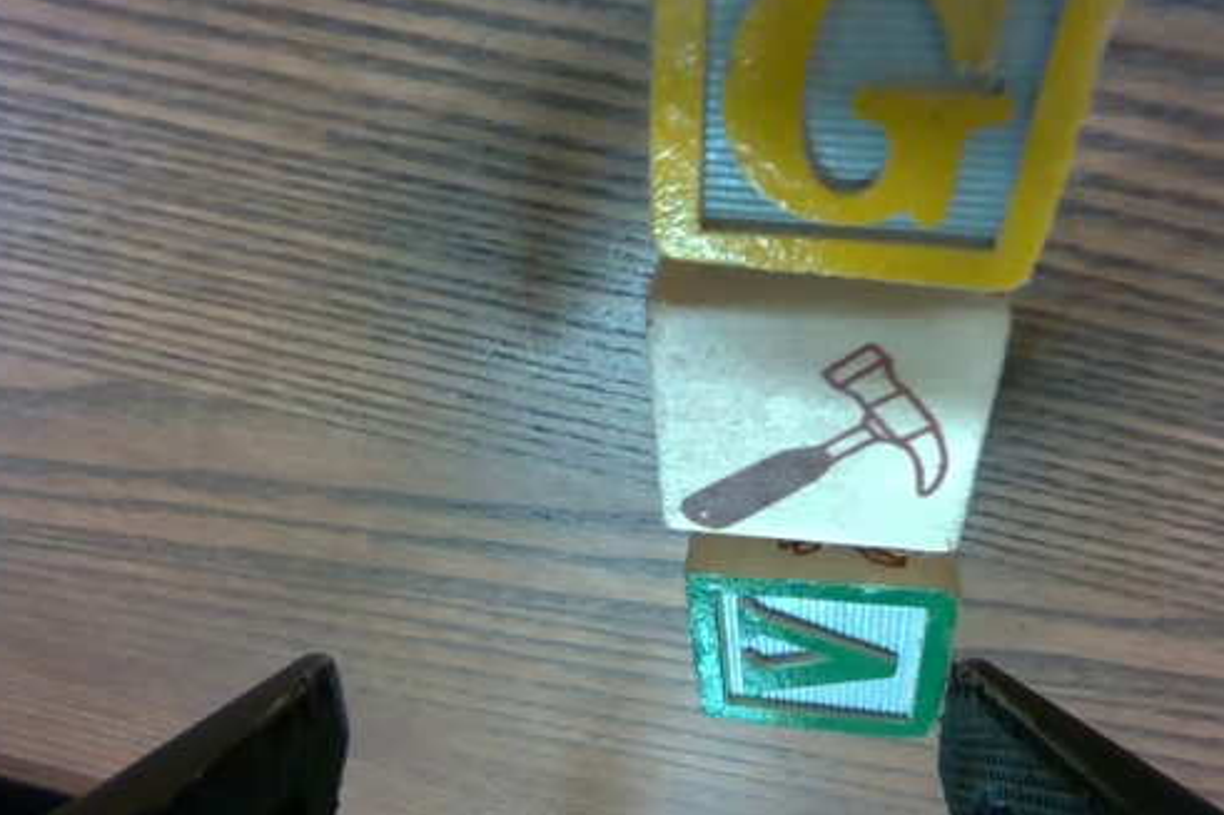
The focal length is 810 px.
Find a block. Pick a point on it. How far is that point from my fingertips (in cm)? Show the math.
Where the fingertips would meet: at (636, 702), depth: about 9.5 cm
Block: at (876, 83), depth: about 5.4 cm
Forward = object depth - fingertip depth = 5.4 - 9.5 = -4.1 cm
Right of the fingertips: about 1.6 cm
Down from the fingertips: about -5.6 cm
Straight-line distance = sqrt(forward^2 + right^2 + down^2) = sqrt((-4.1)^2 + 1.6^2 + (-5.6)^2) = 7.1 cm
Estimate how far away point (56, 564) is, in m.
0.178
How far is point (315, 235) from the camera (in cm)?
10.8
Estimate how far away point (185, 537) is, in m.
0.160
